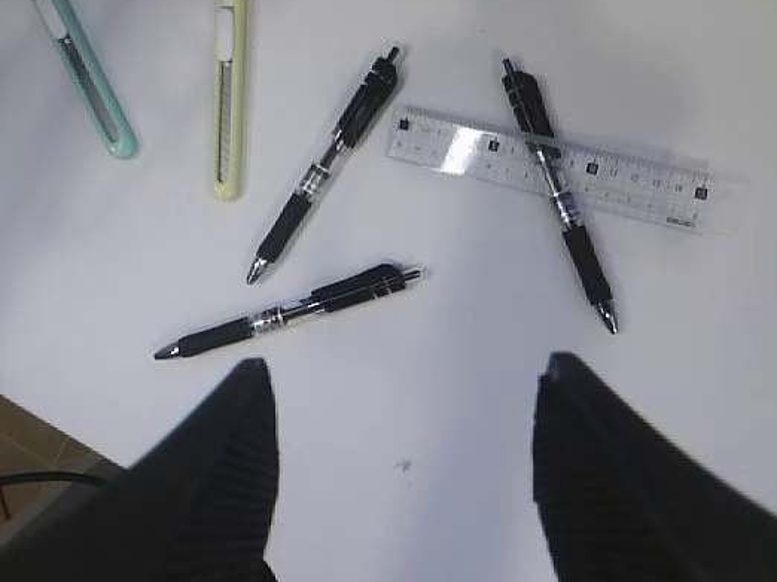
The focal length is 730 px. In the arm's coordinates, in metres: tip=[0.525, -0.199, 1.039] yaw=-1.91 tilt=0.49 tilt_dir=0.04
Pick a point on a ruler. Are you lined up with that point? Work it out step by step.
Ruler: pixel (547, 168)
Spot straight below the gripper: (489, 286)
Offset right in the image ≈ 0.029 m
Offset up in the image ≈ 0.058 m
Image right, in the arm's axes = (cos(yaw), sin(yaw)) = (cos(-1.91), sin(-1.91)) = (-0.333, -0.943)
Image up, in the arm's axes = (-sin(yaw), cos(yaw)) = (0.943, -0.333)
Move = offset right × image right + offset up × image up = 0.029 × (-0.333, -0.943) + 0.058 × (0.943, -0.333) = (0.045, -0.047) m
Goal = tip + move = (0.525, -0.199) + (0.045, -0.047) = (0.570, -0.246) m
Distance to move = √(0.045² + (-0.047)²) = 0.065 m
Lined up (within 0.02 m)? 0.065 ≥ 0.02, so no
